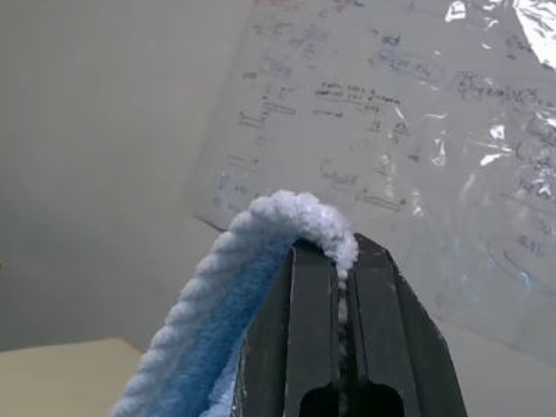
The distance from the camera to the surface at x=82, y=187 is 59.6 inches.
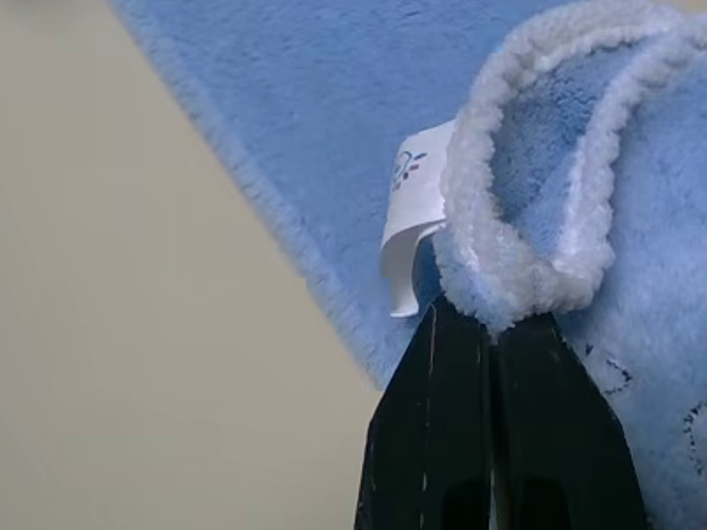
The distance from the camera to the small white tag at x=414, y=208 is 4.9 inches.
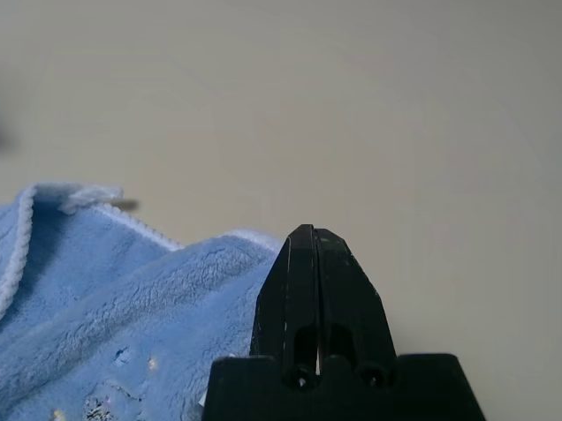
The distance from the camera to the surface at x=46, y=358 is 6.2 inches.
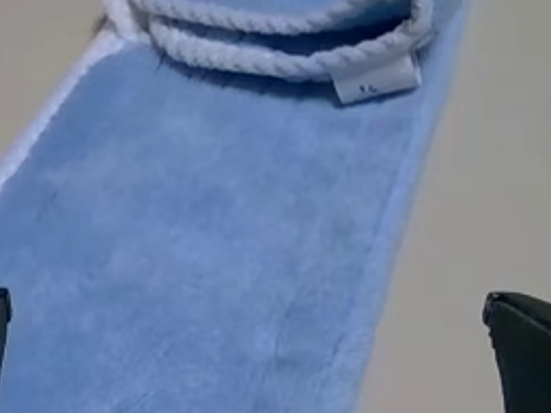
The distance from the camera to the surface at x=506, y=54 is 12.4 inches.
